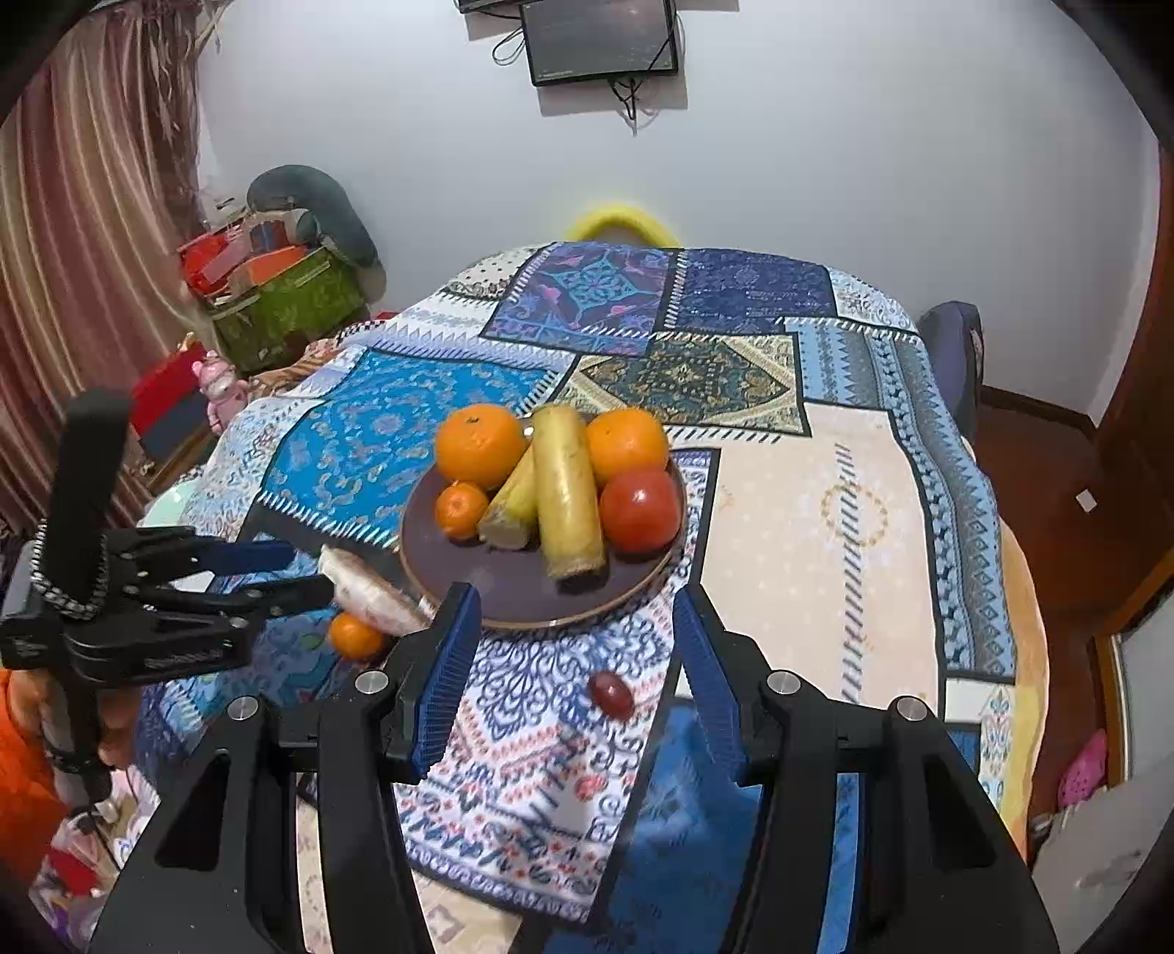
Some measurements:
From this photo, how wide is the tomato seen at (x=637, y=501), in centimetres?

4.7

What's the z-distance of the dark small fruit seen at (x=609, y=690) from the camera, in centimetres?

21.5

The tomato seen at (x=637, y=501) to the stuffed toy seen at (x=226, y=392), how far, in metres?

1.000

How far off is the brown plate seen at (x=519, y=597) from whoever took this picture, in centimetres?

26.7

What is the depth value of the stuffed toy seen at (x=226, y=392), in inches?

30.9

